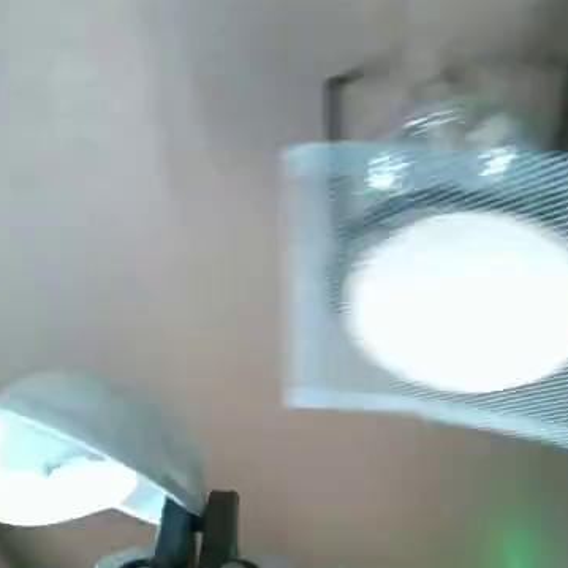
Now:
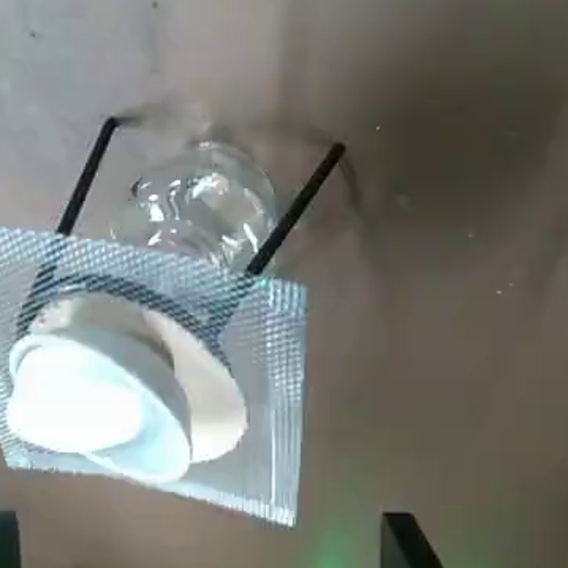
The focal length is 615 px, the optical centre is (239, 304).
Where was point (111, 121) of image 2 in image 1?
[337, 80]
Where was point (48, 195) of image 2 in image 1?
[260, 169]
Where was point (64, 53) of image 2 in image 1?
[290, 19]
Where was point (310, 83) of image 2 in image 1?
[554, 4]
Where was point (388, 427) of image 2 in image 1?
out of view
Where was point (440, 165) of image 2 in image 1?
out of view
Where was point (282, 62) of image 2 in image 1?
out of view
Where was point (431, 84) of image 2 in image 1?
out of view
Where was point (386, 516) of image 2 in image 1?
on the gripper
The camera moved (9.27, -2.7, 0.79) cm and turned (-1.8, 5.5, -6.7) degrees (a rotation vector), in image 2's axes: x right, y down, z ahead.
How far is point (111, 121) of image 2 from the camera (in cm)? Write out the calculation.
Match in image 1: (337, 80)
Lens distortion: small
Corrected for the turn = (337, 80) rotated by (1.8, -5.5, 6.7) degrees = (305, 70)
Disparity in x = 305 - 111 = 194 px
Pixels from centre = 305 - 239 = 66 px
Depth = (focal length * move right - pixels from centre * move ahead) / disparity = (615 * 9.27 - 66 * 0.79) / 194 = (5701.05 - 52.14) / 194 = 5648.91 / 194 = 29.1 cm
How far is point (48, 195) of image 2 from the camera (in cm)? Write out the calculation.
Match in image 1: (260, 169)
Lens distortion: small
Corrected for the turn = (260, 169) rotated by (1.8, -5.5, 6.7) degrees = (218, 149)
Disparity in x = 218 - 48 = 170 px
Pixels from centre = 218 - 239 = -21 px
Depth = (focal length * move right - pixels from centre * move ahead) / disparity = (615 * 9.27 - (-21) * 0.79) / 170 = (5701.05 - (-16.59)) / 170 = 5717.64 / 170 = 33.6 cm
